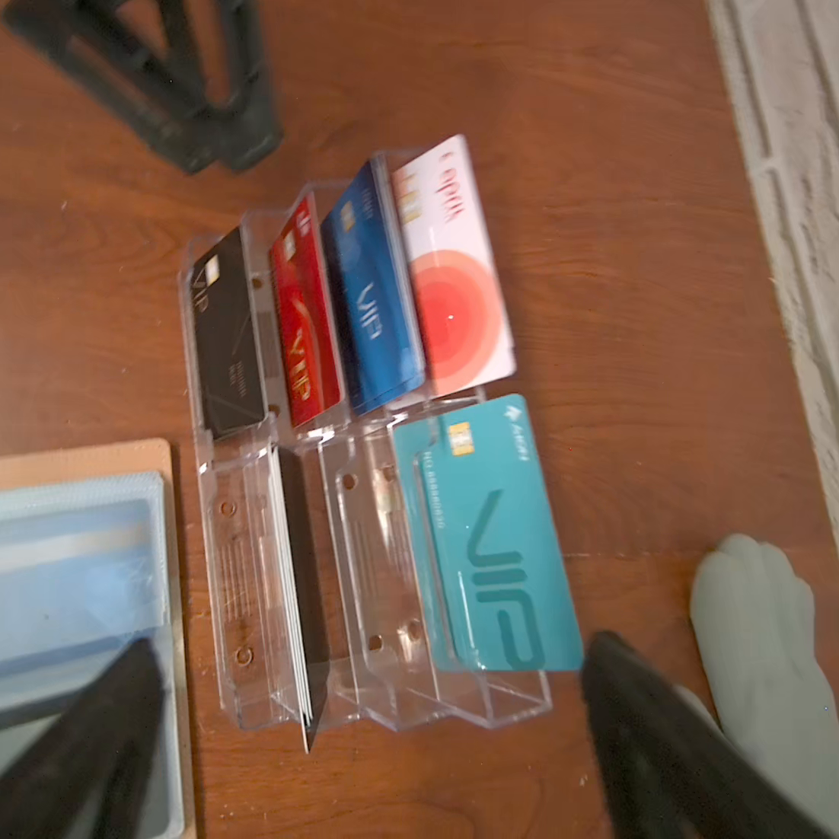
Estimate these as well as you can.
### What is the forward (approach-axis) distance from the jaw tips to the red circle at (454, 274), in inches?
approx. 5.3 in

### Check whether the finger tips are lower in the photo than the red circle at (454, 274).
yes

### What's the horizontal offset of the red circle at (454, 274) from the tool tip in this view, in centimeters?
3.5 cm to the right

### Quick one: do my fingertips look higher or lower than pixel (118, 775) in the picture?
higher

